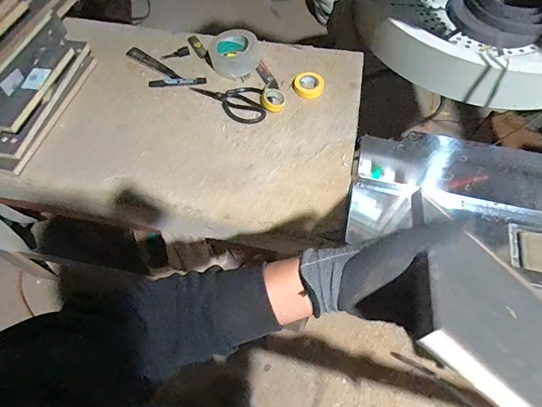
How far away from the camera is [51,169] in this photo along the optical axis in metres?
0.709

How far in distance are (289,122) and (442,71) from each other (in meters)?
0.371

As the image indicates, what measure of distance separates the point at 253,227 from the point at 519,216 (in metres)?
0.489

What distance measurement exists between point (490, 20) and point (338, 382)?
1268 mm

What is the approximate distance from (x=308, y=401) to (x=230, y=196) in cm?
105.0

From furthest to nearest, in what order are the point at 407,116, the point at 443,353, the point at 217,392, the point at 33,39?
the point at 407,116
the point at 217,392
the point at 33,39
the point at 443,353

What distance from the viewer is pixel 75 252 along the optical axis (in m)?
1.460

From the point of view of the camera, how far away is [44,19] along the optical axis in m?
0.809

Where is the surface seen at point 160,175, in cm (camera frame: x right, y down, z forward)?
(-21.4, -5.5, 69.3)

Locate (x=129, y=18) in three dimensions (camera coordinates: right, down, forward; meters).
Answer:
(-0.837, -1.093, 2.102)

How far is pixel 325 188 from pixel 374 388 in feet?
3.425

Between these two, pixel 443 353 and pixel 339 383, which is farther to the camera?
pixel 339 383

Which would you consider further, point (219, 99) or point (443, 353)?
point (219, 99)

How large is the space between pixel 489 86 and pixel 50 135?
0.915 m

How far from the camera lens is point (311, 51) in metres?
0.863

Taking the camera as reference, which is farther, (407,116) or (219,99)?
(407,116)

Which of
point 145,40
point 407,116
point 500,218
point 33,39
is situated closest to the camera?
point 500,218

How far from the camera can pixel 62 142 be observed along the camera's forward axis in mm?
743

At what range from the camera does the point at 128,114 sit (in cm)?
78.6

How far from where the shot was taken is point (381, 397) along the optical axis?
1.347m

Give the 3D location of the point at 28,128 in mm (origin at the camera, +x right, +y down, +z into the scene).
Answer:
(-471, -146, 692)

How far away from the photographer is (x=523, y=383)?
10.99 inches

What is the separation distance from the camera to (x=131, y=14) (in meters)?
2.116
